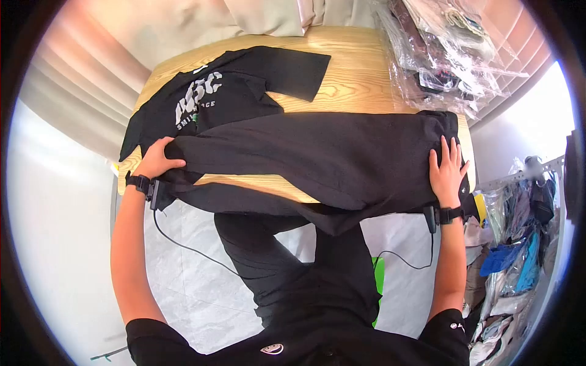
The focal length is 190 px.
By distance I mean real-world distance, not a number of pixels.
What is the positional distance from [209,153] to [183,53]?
1.911 ft

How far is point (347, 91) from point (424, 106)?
0.212m

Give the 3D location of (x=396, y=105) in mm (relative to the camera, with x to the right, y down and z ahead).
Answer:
(262, -193, 390)

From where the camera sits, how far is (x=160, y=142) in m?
0.375

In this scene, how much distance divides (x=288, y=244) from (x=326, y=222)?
77.6cm

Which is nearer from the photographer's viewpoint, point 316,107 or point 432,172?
point 432,172

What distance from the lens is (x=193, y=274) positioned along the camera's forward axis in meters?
1.154

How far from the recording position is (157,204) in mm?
347

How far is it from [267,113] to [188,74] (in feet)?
1.313

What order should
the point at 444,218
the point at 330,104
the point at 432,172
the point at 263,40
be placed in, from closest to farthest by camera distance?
1. the point at 444,218
2. the point at 432,172
3. the point at 330,104
4. the point at 263,40

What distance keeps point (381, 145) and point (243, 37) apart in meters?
0.616

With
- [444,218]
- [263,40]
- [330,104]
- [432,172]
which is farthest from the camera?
[263,40]

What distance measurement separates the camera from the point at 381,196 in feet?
1.221

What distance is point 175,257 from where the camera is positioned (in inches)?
47.64

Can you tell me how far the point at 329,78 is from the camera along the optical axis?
43.1 cm

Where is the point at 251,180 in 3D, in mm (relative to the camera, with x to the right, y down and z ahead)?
(-87, -5, 392)

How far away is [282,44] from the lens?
47.9 centimetres

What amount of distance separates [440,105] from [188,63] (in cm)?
85.7

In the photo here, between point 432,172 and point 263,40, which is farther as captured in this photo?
point 263,40

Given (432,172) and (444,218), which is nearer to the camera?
(444,218)

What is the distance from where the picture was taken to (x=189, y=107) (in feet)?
1.482

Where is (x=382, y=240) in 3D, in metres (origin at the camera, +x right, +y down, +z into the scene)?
(0.527, 0.347, 0.983)

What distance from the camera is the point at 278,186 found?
386mm
